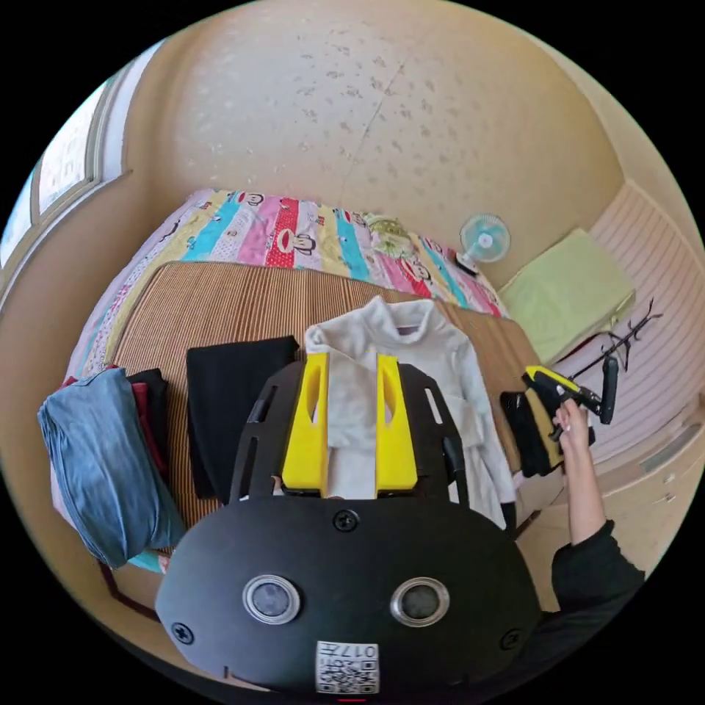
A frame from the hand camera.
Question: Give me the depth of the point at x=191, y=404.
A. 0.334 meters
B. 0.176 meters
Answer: A

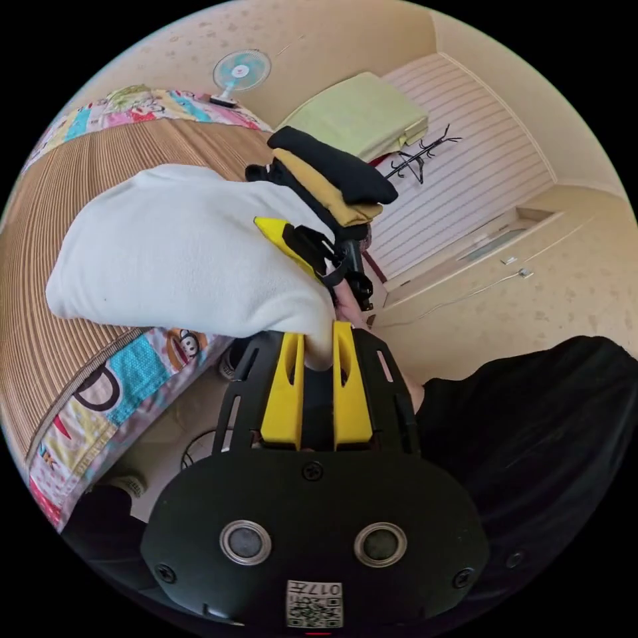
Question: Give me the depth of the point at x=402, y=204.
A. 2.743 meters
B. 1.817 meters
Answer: B

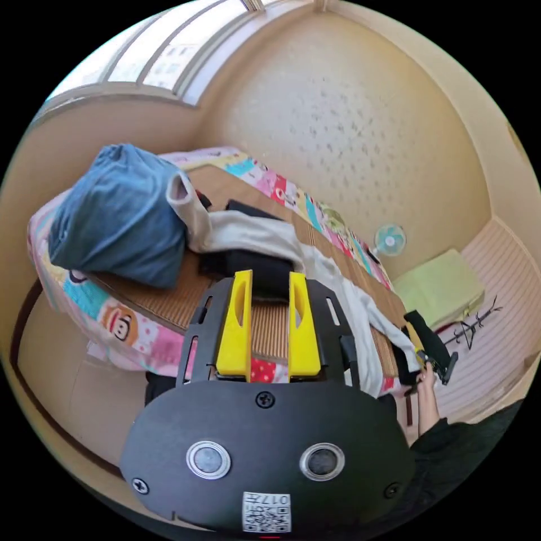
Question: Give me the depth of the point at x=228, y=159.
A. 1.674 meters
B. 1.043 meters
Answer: B

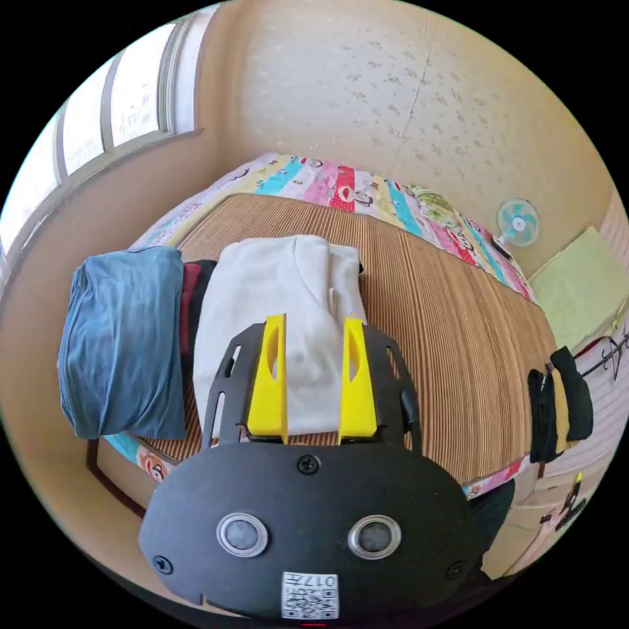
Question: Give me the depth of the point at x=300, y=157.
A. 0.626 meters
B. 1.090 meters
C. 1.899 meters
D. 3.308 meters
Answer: B

